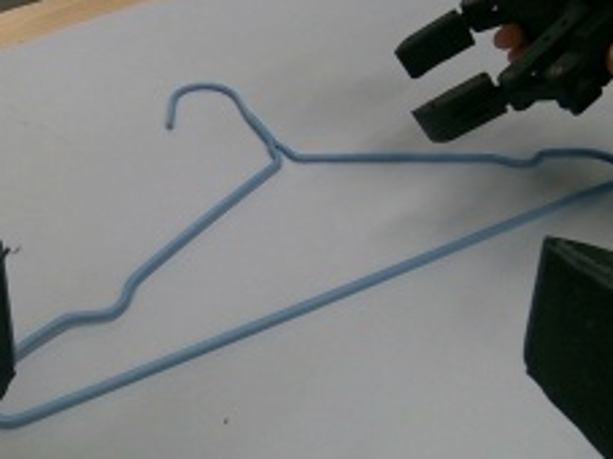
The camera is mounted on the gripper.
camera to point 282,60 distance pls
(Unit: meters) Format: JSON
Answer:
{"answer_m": 0.447}
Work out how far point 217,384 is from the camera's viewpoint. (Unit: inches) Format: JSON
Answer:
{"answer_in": 9.7}
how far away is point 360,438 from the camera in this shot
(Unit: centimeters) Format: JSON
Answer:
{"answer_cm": 24.2}
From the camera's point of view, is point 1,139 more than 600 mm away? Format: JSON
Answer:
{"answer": false}
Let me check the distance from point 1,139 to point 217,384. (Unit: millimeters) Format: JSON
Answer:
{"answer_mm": 211}
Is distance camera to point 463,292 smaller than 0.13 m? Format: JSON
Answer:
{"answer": false}
